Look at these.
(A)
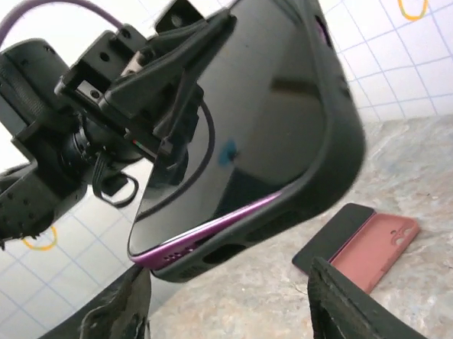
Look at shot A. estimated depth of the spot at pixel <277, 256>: 55 cm.
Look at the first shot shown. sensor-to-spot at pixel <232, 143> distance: 8 cm.
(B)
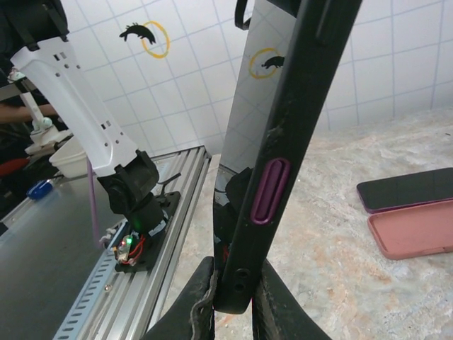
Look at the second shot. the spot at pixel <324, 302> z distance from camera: 31 cm.
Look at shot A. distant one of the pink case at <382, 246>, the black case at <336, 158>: The pink case.
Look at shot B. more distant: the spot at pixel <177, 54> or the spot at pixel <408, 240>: The spot at pixel <177, 54>.
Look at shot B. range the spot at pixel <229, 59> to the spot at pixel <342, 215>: 44 cm.
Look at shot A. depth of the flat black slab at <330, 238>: 48 cm.
